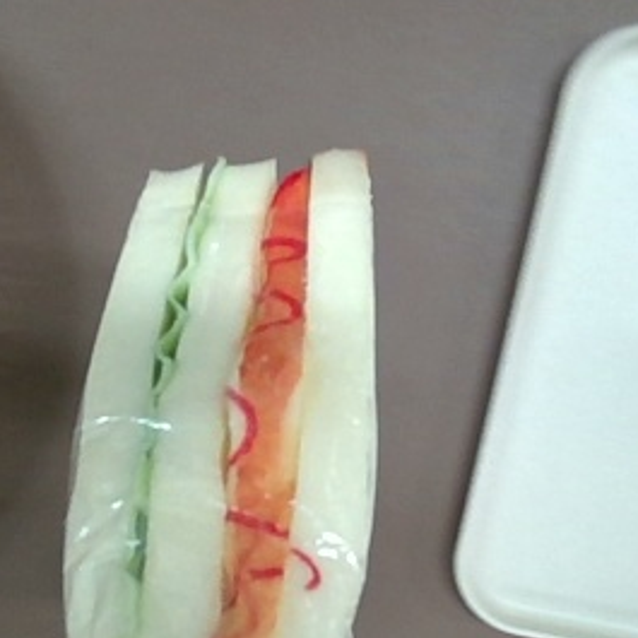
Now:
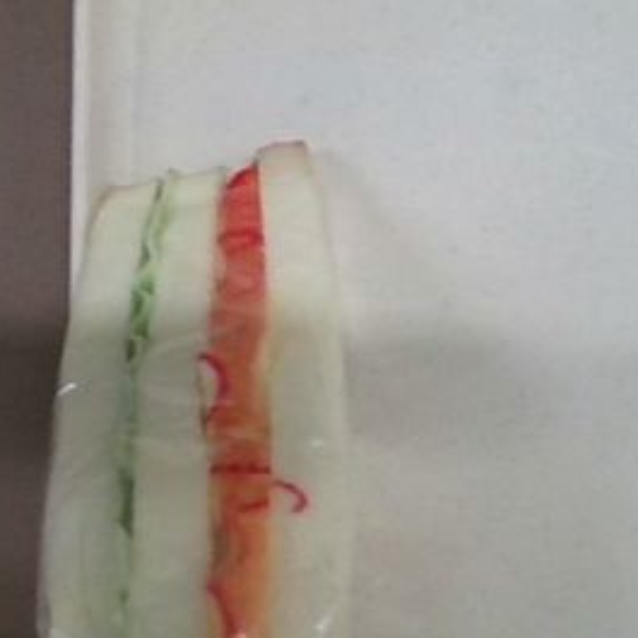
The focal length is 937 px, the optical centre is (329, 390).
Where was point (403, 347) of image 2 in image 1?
out of view
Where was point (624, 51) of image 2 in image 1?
out of view
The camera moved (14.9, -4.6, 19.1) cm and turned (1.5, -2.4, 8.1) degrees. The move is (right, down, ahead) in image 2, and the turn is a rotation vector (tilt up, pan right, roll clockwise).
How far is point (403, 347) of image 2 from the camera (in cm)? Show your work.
Same point in image 1: out of view, so can't triangulate
Depth ≈ 21.0 cm
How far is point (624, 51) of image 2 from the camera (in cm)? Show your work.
Same point in image 1: out of view, so can't triangulate
Depth ≈ 19.9 cm
